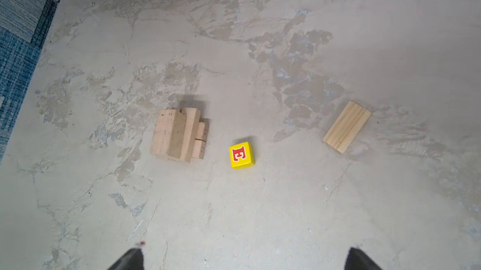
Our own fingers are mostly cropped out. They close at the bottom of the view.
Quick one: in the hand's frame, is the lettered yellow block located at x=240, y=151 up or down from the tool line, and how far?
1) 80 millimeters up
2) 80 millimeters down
2
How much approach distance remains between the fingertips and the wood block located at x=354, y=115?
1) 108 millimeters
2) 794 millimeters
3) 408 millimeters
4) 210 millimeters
4
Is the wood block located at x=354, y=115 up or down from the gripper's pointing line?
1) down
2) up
1
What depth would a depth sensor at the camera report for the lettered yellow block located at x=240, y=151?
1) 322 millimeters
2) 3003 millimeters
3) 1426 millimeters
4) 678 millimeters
1
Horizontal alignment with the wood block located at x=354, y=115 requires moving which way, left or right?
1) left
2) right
2
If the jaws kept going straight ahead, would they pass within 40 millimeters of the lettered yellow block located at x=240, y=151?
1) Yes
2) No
2
